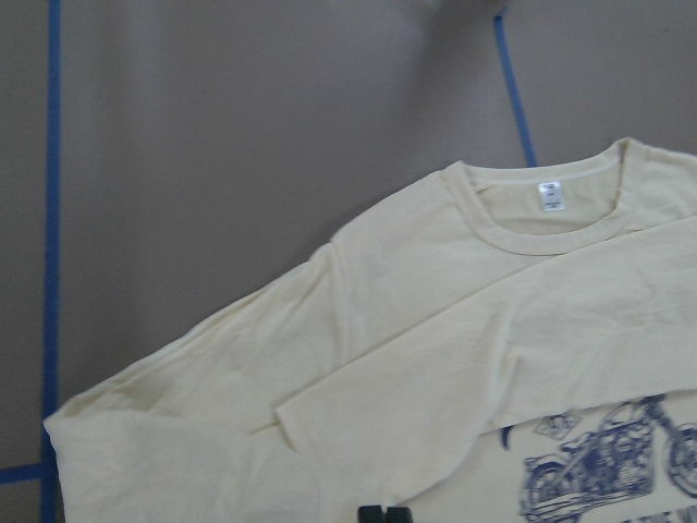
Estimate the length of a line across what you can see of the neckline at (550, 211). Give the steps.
Physical span: about 8.1 cm
Edges: (544, 166), (556, 253)
Apparent span = sqrt((556 - 544)^2 + (253 - 166)^2) = 88 px
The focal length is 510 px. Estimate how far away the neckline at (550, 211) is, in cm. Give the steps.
Depth = focal length * physical span / apparent span = 510 * 8.1 / 88 = 46.9 cm
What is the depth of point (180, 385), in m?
0.36
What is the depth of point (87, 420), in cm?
32.9
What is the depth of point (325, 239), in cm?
40.8
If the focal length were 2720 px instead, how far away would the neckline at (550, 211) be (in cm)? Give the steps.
Depth = focal length * physical span / apparent span = 2720 * 8.1 / 88 = 250.4 cm
